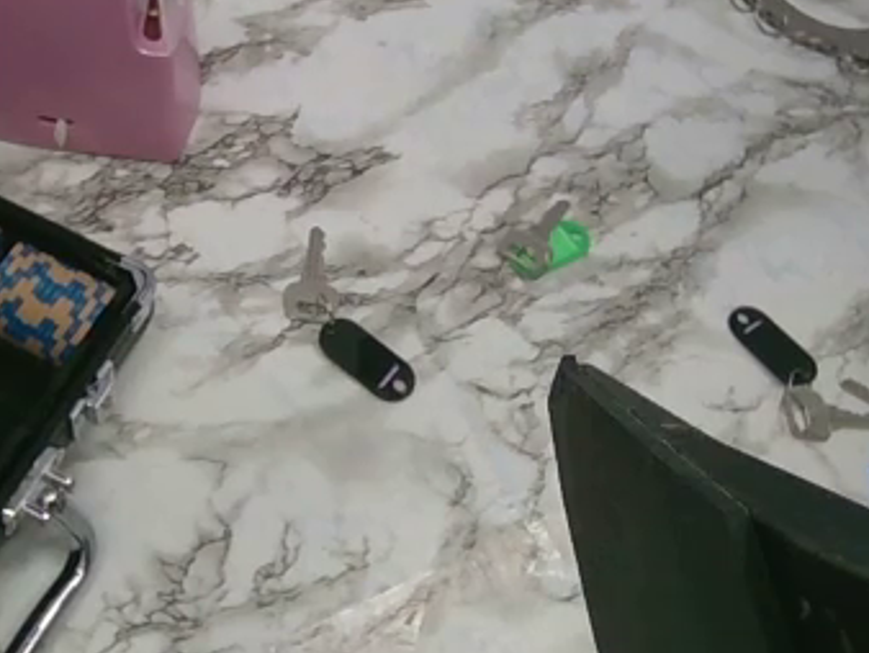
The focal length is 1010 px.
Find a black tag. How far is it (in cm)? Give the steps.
Location: (348, 348)
Opposite edges: (322, 327), (409, 392)
Apparent span = √((409 - 322)² + (392 - 327)²) = 109 px
Physical span ≈ 4.8 cm
Distance from the camera = focal length × physical span / apparent span = 1010 × 4.8 / 109 = 44.5 cm
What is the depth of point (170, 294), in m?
0.454
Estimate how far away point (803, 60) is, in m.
0.617
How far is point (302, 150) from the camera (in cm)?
51.4
